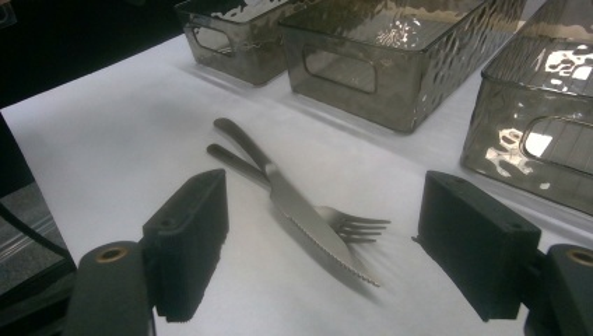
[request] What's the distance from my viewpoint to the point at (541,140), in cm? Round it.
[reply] 18 centimeters.
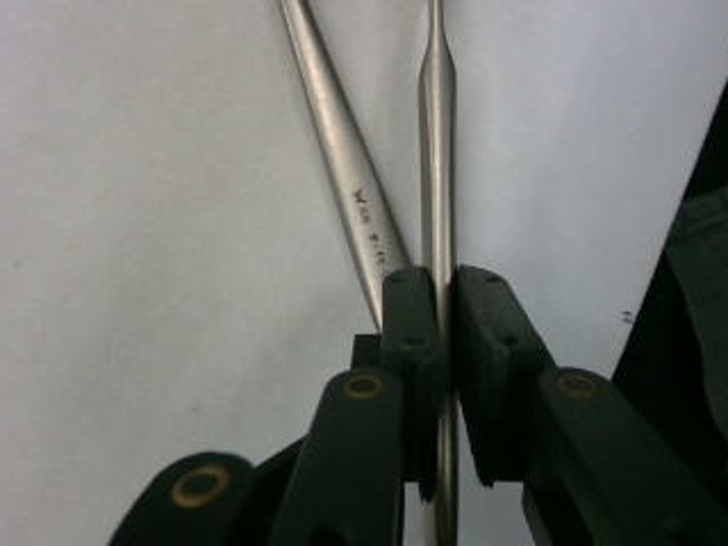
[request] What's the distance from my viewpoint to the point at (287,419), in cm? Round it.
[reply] 12 centimeters.
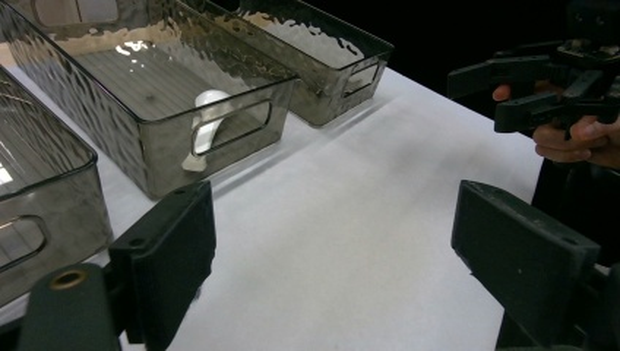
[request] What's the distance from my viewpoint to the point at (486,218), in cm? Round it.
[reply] 8 centimeters.
